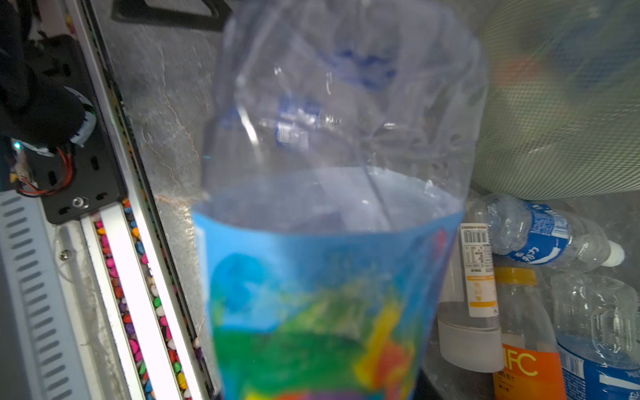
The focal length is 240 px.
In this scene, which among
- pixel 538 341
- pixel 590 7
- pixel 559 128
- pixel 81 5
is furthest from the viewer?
pixel 81 5

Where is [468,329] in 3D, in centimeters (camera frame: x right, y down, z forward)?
(14.4, 11.6, 23.6)

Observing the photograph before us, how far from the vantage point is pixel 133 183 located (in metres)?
0.28

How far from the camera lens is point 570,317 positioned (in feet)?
0.86

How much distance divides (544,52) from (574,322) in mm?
265

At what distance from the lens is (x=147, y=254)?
0.27m

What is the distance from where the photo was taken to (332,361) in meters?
0.07

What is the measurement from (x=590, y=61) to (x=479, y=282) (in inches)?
7.25

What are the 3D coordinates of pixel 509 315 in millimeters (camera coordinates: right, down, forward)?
(200, 114, 255)

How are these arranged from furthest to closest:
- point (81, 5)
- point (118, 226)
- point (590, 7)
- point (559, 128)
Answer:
point (81, 5), point (118, 226), point (559, 128), point (590, 7)

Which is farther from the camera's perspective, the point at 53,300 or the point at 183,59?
the point at 183,59

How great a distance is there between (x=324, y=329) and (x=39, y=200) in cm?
34.9

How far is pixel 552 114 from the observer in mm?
181

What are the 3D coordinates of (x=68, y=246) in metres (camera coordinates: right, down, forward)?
(-0.259, 0.044, 0.260)

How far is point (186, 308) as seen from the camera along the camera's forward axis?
28.1cm

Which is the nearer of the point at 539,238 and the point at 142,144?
the point at 539,238

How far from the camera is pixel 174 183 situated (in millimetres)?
280

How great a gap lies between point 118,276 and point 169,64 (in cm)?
23.8

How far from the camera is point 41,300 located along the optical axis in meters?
0.25

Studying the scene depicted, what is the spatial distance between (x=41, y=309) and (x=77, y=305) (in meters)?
0.03

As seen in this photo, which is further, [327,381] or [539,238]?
[539,238]

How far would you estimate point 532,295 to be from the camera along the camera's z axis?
0.26m

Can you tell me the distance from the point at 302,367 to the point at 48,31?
1.494 ft
